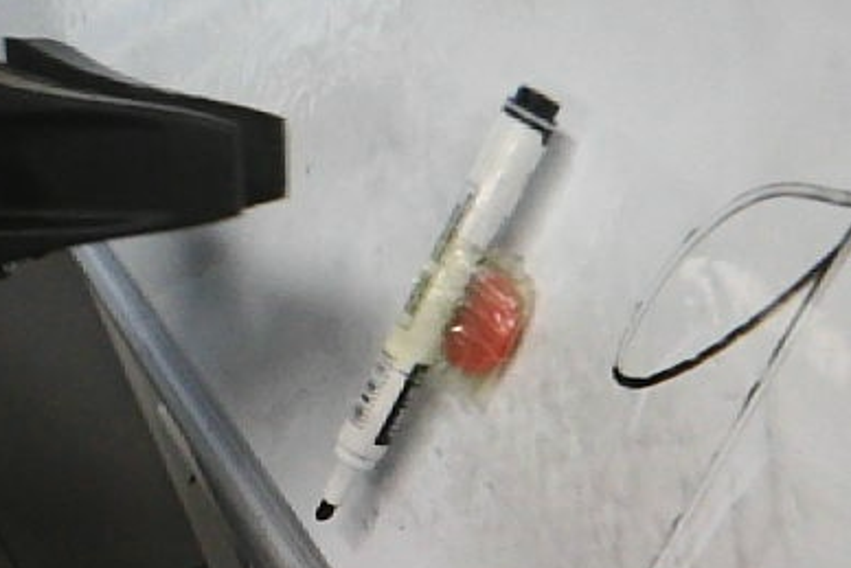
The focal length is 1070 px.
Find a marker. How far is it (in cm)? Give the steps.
Location: (512, 150)
Endpoints: (327, 519), (541, 94)
Size in the image = √((541 − 327)² + (519 − 94)²) = 476 px
True size ≈ 14.0 cm
Distance = focal length × true size / size in the image = 1070 × 14.0 / 476 = 31.5 cm
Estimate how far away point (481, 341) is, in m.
0.30
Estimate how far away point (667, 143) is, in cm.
27.8
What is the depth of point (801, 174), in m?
0.25
